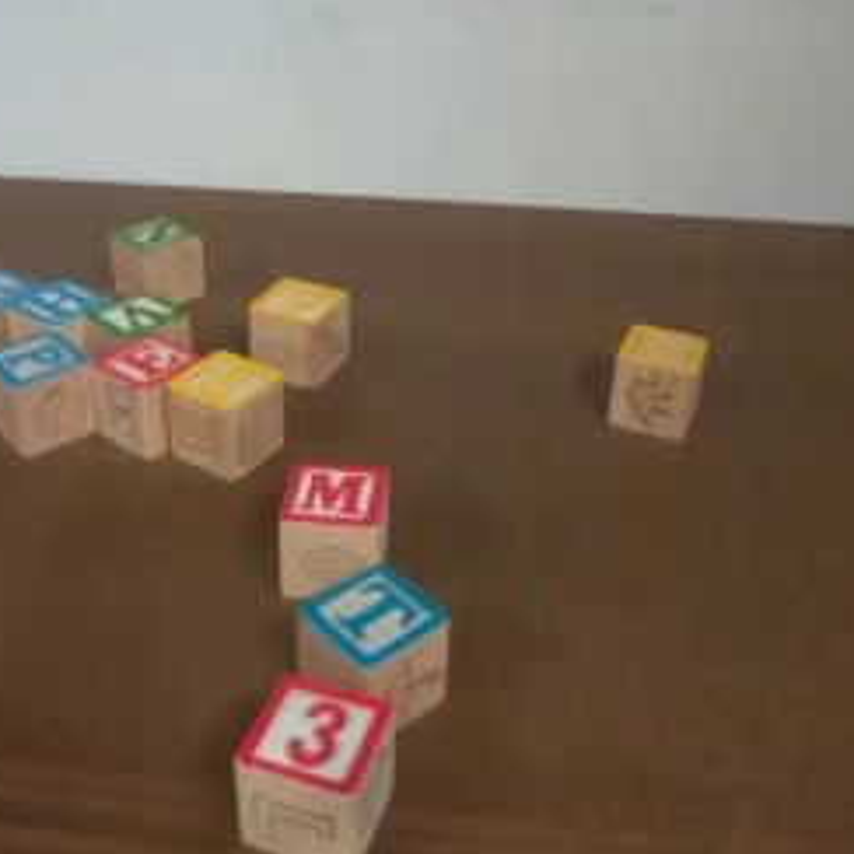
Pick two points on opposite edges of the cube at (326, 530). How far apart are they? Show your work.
Real size: about 3.2 cm
Endpoints: (281, 530), (386, 530)
Size in pixels = 386 - 281 = 105 px
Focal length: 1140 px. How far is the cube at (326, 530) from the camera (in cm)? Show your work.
Depth = focal length * real size / size in pixels = 1140 * 3.2 / 105 = 34.7 cm
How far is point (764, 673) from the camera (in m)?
0.335
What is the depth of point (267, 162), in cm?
63.3
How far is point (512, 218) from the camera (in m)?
0.620
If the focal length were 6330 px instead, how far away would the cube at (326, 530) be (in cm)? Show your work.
Depth = focal length * real size / size in pixels = 6330 * 3.2 / 105 = 192.9 cm
